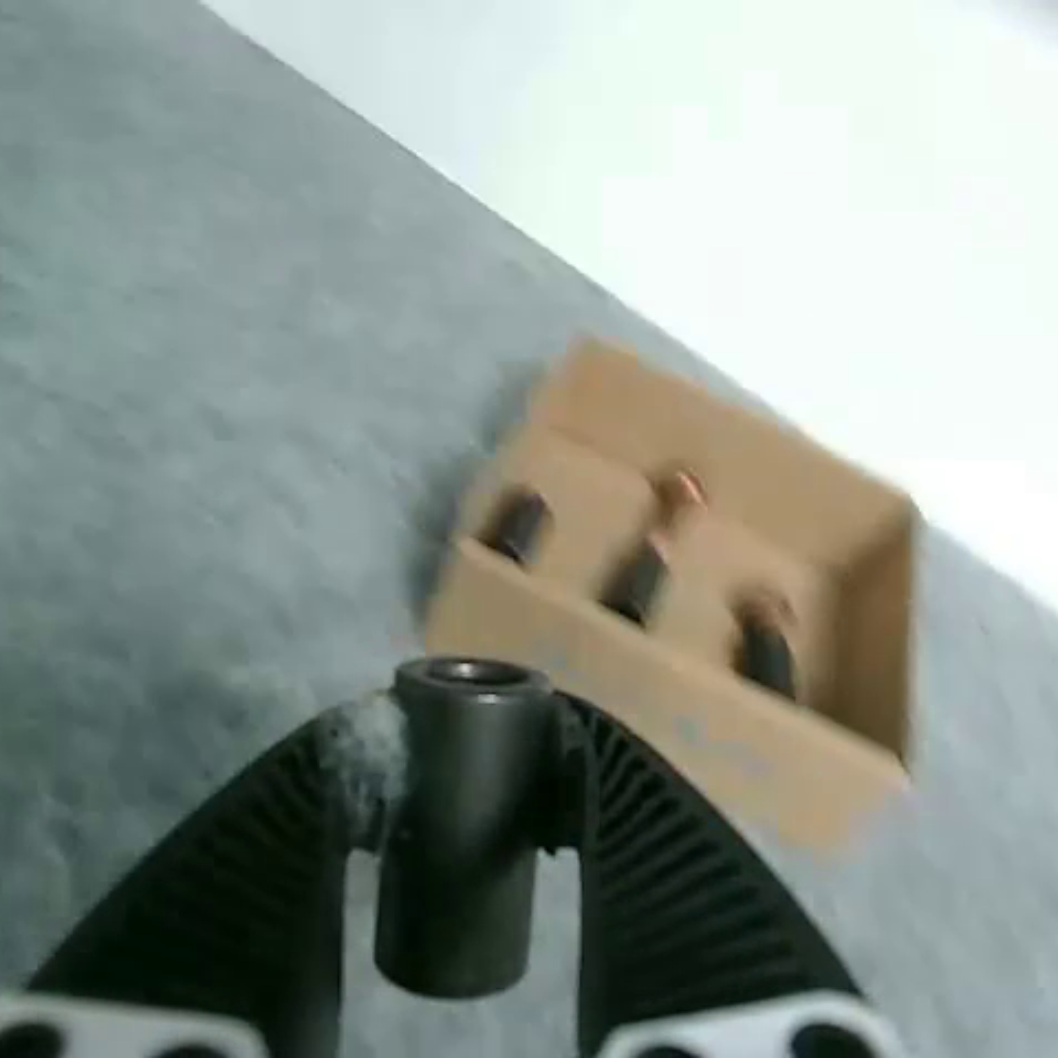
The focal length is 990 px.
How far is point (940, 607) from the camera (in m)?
0.45
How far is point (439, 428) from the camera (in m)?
0.42
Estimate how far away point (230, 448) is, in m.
0.37
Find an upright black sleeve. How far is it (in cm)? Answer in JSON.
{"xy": [457, 869], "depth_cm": 10.9}
